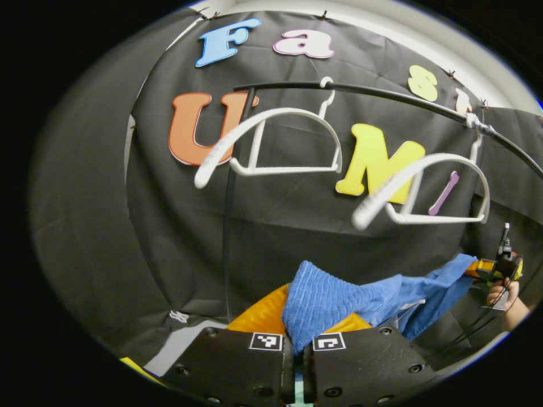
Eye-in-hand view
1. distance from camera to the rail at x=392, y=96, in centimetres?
16.4
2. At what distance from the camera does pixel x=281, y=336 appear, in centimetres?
6.3
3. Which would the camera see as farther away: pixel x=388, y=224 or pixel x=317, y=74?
pixel x=388, y=224
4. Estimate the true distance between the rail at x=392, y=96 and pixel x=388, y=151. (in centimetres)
43.1
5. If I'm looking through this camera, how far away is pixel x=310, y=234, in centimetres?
61.7
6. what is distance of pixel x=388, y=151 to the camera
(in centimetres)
51.6
